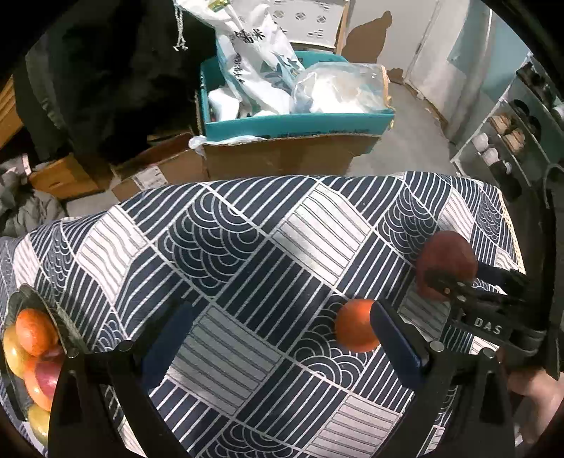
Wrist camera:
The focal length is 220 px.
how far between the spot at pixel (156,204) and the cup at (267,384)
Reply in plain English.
I can't find the cup in this picture.
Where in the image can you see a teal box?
(300,120)
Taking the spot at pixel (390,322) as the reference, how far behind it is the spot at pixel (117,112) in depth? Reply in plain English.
Roughly 217 mm.
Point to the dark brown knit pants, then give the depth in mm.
I can't tell, because I don't see any dark brown knit pants.
